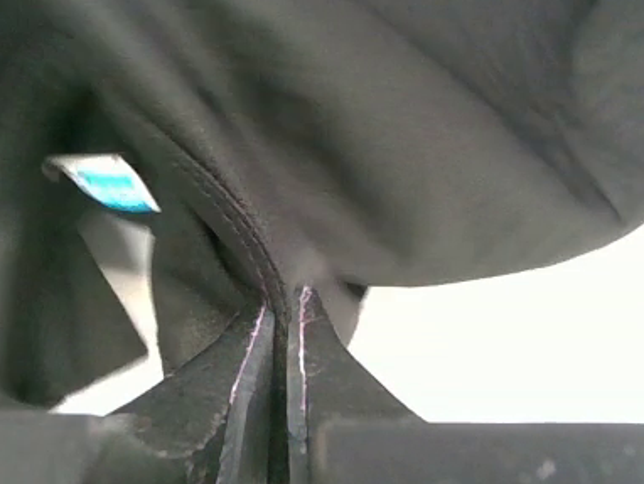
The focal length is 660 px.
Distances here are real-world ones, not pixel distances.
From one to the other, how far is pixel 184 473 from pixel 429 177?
0.731ft

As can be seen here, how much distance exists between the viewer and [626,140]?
272mm

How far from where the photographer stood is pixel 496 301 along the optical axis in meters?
0.267

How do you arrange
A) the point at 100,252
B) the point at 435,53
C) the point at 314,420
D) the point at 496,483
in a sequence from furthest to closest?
the point at 435,53, the point at 100,252, the point at 314,420, the point at 496,483

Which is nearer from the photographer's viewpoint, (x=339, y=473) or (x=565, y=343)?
(x=339, y=473)

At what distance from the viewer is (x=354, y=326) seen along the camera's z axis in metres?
0.265

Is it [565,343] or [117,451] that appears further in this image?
[565,343]

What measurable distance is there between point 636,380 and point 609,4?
0.522 feet

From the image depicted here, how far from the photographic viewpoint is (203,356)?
0.102 m

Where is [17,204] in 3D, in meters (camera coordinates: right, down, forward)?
(-0.103, -0.013, 0.220)

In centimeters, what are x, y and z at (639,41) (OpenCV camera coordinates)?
(13.5, -8.5, 27.8)

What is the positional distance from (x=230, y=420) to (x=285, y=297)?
0.058 metres

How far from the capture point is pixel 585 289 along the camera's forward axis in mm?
265

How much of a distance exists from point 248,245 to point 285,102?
0.425ft

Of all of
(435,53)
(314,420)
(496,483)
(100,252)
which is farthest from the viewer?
(435,53)

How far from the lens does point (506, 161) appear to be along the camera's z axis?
0.865 feet

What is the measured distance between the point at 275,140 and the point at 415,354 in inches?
3.97

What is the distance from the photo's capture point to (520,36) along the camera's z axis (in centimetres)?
28.2

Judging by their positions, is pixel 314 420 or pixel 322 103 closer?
pixel 314 420

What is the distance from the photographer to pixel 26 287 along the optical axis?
0.237 metres

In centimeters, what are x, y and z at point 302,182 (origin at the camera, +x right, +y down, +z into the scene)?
(-0.8, -2.3, 25.3)

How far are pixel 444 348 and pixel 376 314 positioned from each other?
30 mm

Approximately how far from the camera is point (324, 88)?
0.254 metres
